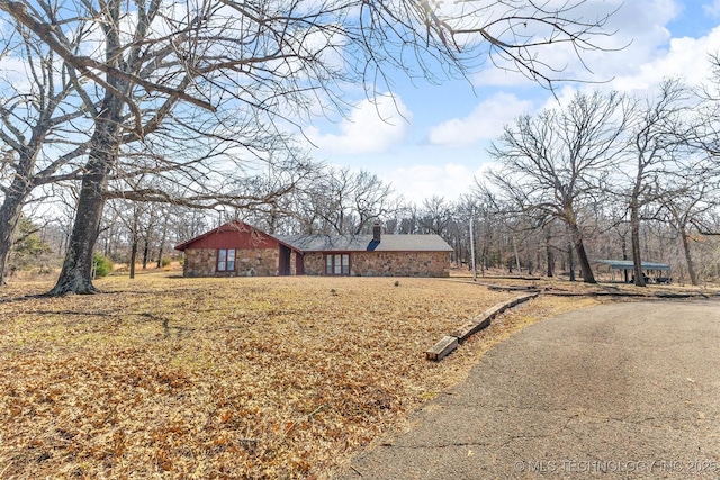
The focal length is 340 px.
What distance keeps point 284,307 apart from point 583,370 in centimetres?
552

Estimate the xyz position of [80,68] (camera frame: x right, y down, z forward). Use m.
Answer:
(-2.29, -1.41, 2.82)

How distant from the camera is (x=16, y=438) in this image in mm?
2510

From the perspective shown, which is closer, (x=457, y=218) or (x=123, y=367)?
(x=123, y=367)

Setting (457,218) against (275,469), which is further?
(457,218)

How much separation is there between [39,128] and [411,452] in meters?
8.72

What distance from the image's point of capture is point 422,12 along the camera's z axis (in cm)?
232

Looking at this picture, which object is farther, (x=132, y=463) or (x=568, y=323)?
(x=568, y=323)

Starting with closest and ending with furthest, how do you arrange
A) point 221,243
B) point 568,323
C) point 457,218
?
1. point 568,323
2. point 221,243
3. point 457,218

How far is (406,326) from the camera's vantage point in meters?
6.43

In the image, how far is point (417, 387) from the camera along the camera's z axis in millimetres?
3945

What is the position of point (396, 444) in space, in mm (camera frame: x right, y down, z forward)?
(297, 1661, 2793)

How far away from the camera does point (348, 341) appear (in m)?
5.35

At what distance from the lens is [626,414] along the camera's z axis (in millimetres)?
3133

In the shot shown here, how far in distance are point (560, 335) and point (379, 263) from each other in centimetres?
1982

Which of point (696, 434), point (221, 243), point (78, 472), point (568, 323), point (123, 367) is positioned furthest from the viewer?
point (221, 243)

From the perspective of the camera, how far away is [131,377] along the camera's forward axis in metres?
3.62

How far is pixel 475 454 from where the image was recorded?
260 centimetres

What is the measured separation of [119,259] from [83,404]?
42.5 meters

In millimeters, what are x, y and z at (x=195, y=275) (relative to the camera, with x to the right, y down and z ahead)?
(-11137, 2433, 23266)

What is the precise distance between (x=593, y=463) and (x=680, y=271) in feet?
151

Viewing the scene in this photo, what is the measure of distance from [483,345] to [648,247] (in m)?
48.7

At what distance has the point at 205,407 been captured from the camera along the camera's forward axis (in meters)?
3.14
